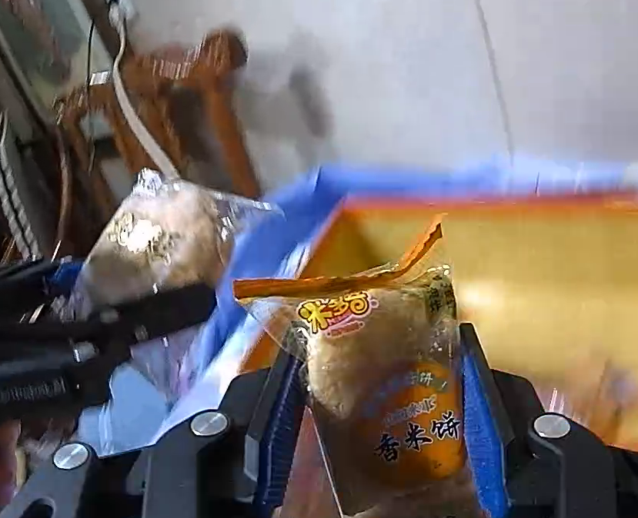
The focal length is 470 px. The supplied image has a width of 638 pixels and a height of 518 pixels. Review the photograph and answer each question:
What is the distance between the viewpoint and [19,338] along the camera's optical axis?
0.14m

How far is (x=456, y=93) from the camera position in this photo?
53.8 cm

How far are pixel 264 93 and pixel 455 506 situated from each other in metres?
0.72

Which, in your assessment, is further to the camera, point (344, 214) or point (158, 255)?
point (344, 214)

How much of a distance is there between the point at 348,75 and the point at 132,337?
542mm

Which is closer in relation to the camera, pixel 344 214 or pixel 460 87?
pixel 344 214

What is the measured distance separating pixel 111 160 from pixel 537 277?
1.18 meters

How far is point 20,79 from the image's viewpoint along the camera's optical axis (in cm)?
128.8

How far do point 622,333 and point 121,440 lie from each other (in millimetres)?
818

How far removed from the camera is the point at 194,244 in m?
0.20

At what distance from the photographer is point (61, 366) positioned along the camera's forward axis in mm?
131

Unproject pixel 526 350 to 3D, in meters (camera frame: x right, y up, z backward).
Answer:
(0.187, -0.087, -0.401)

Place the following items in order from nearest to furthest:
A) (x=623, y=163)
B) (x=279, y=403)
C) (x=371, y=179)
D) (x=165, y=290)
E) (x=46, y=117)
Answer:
(x=279, y=403), (x=165, y=290), (x=623, y=163), (x=371, y=179), (x=46, y=117)

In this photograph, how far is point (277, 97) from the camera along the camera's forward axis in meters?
0.72

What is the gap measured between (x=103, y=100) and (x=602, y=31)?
807 millimetres

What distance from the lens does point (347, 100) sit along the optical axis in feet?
2.12

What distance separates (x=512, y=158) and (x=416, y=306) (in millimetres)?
516

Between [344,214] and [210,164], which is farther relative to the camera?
[210,164]

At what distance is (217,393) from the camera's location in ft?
1.69

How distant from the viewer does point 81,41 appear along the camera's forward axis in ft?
3.02

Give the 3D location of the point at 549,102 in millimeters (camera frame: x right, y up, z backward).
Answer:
(260, 177, -473)

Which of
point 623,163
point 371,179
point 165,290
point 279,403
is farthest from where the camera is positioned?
point 371,179

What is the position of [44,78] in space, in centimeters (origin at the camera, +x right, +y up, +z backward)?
(-85.1, 51.2, -118.7)
